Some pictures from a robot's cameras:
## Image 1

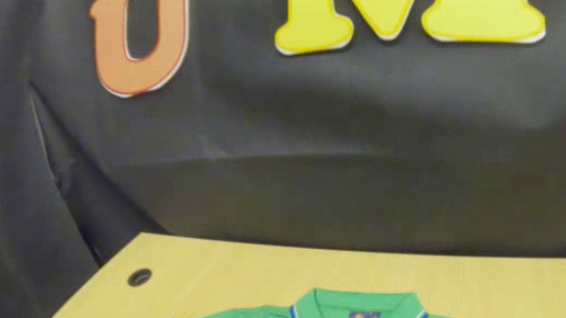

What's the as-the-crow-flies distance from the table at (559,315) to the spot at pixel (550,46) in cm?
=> 39 cm
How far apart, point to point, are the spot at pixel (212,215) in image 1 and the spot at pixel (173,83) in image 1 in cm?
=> 28 cm
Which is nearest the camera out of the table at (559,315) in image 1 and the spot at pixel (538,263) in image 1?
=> The table at (559,315) in image 1
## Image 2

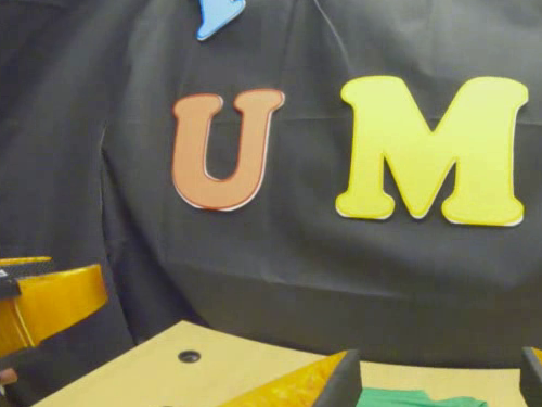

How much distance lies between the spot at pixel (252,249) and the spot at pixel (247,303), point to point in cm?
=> 15 cm
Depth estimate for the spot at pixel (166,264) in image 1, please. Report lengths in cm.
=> 64 cm
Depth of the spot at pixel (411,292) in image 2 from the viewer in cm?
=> 60 cm
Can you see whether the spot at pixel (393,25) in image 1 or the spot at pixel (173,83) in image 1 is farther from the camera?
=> The spot at pixel (173,83) in image 1
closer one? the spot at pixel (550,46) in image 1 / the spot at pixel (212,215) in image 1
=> The spot at pixel (550,46) in image 1
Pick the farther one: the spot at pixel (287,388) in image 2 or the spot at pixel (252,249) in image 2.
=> The spot at pixel (252,249) in image 2
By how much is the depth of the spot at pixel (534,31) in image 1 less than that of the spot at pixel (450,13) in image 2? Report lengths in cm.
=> 23 cm
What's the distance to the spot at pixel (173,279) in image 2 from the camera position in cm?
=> 84 cm
